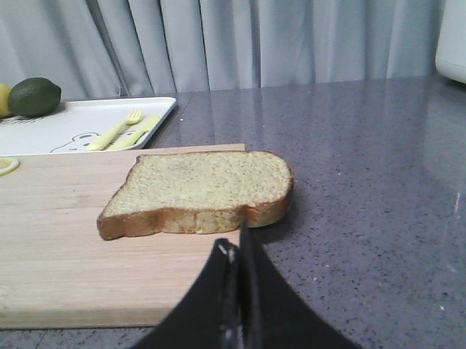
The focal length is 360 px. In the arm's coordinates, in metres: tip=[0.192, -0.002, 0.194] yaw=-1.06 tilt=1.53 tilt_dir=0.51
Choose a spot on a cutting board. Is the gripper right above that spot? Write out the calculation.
Cutting board: pixel (65, 278)
Going straight down, the gripper lands: below the picture
Error right in the picture ≈ -0.112 m
Error up in the picture ≈ 0.084 m
Picture right, in the arm's axes = (cos(yaw), sin(yaw)) = (cos(-1.06), sin(-1.06)) = (0.489, -0.872)
Picture up, in the arm's axes = (-sin(yaw), cos(yaw)) = (0.872, 0.489)
Move = error right * picture right + error up * picture up = -0.112 * (0.489, -0.872) + 0.084 * (0.872, 0.489) = (0.018, 0.139) m
Target = tip + move = (0.192, -0.002) + (0.018, 0.139) = (0.210, 0.137) m
Distance to move = sqrt(0.018^2 + 0.139^2) = 0.140 m
Lined up (within 0.02 m)? 0.140 >= 0.02, so no
